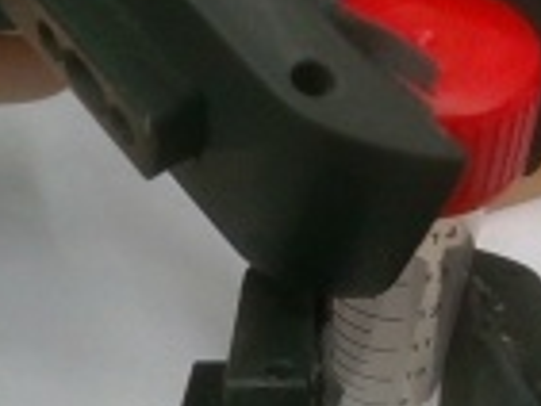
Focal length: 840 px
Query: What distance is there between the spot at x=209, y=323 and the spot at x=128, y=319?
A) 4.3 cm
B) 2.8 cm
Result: B
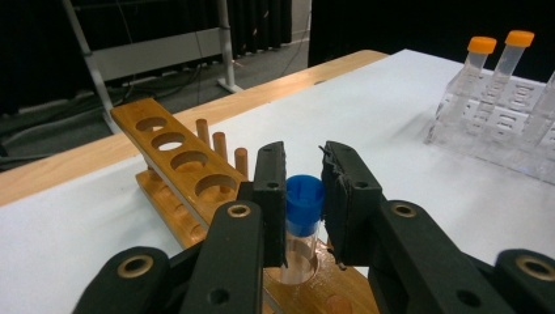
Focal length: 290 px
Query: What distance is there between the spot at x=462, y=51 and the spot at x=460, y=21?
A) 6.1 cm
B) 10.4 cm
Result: B
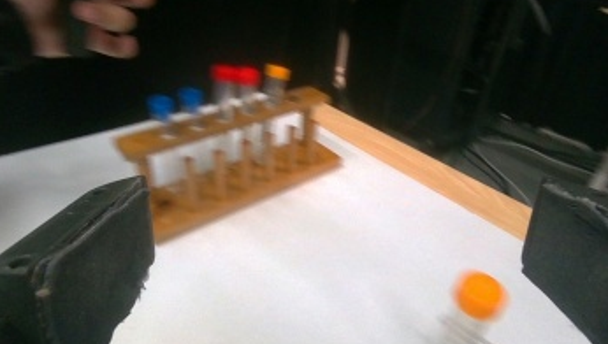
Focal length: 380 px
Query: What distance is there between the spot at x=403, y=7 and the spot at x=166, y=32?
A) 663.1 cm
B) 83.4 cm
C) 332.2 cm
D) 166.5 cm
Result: B
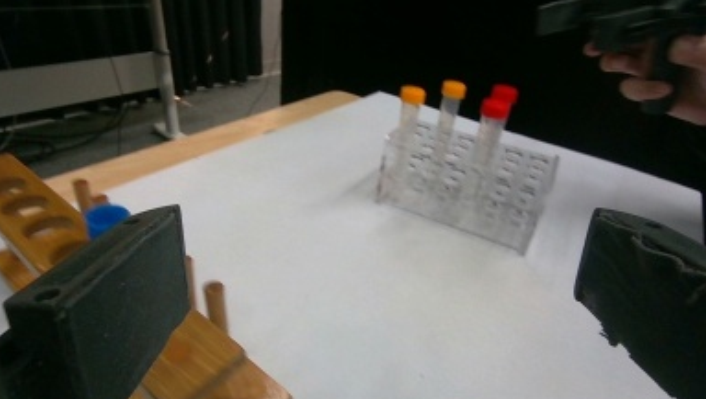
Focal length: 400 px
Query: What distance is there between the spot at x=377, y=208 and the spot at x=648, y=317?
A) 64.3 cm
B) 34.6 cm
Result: B
